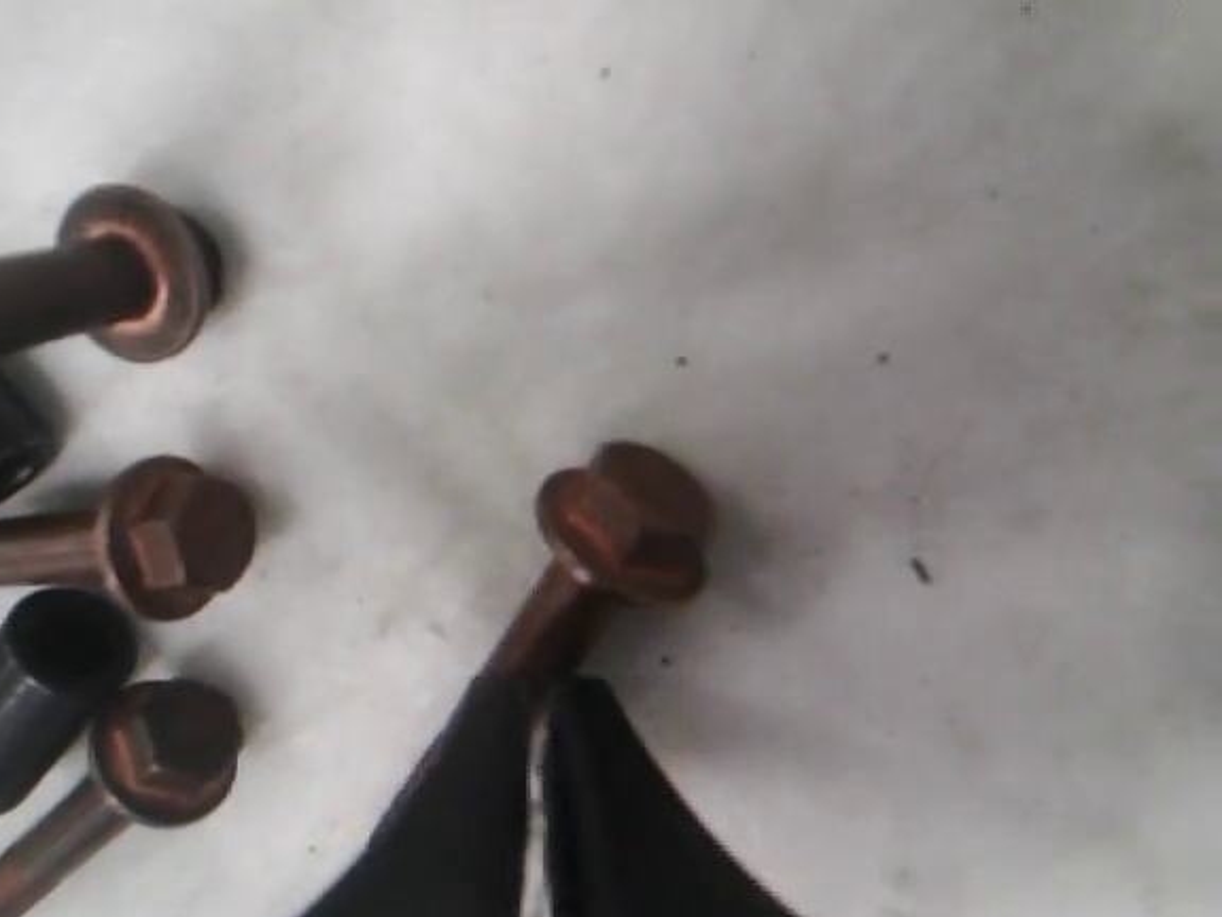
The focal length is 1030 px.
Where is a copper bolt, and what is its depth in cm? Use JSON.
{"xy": [624, 521], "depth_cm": 10.5}
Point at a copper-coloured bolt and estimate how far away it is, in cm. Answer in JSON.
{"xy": [130, 274], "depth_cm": 11.6}
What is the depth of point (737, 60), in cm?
10.2
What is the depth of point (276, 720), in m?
0.14
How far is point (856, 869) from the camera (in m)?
0.12
